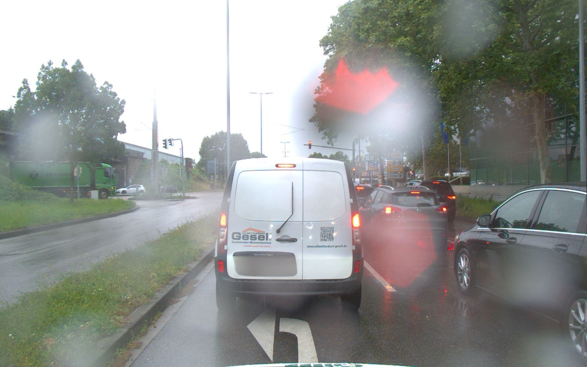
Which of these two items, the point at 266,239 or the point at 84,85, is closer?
the point at 266,239

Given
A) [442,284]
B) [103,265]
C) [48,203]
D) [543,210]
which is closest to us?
[543,210]

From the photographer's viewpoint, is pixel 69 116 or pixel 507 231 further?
pixel 69 116

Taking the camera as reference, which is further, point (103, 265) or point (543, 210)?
point (103, 265)

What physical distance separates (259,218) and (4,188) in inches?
1182

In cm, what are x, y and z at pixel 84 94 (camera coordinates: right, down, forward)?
(-1434, -549, 3312)

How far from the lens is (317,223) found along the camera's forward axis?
548 cm

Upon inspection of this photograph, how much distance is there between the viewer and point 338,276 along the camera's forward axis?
5488 millimetres

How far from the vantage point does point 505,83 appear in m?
17.9

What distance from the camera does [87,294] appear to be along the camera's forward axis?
18.9 feet

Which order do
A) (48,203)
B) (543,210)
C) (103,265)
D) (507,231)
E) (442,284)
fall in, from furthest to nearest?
(48,203), (442,284), (103,265), (507,231), (543,210)

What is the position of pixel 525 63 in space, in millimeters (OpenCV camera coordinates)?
(7756, -3826, 16888)

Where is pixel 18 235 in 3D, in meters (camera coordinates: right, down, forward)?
(-9.84, 1.85, 17.38)

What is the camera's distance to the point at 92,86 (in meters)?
31.0

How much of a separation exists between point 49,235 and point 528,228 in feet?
63.7

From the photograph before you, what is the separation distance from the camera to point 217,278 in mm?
5426

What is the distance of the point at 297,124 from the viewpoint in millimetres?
5499

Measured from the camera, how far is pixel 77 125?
33.5m

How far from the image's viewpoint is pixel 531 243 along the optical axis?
524 centimetres

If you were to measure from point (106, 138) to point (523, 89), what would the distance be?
24684 millimetres

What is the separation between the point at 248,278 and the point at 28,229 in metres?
15.9

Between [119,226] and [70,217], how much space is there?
4.13 metres

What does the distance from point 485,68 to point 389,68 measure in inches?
278
